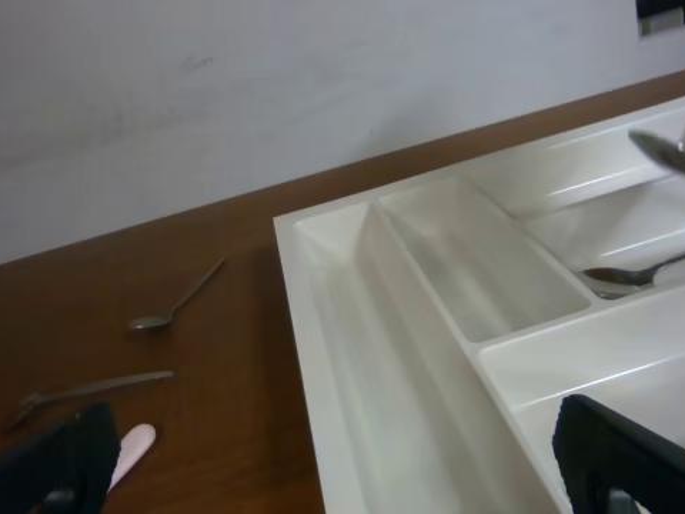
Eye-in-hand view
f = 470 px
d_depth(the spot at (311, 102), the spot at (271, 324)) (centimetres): 18.9
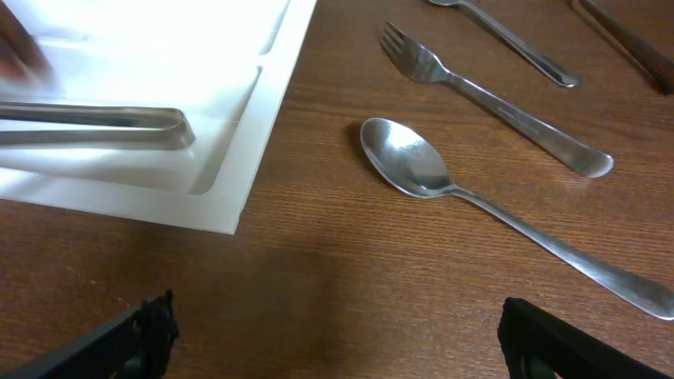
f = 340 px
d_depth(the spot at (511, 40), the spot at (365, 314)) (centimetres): 10.9
